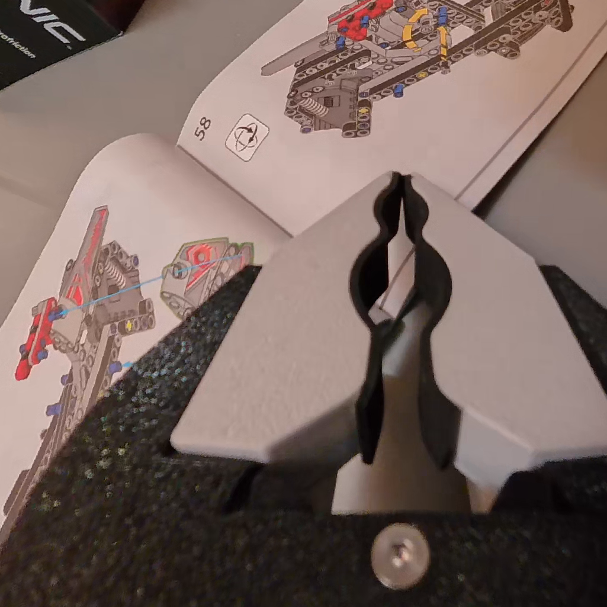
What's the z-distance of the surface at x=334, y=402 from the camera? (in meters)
0.073 meters

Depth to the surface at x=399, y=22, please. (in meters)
0.178 meters

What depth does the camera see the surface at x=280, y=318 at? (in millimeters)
89 millimeters

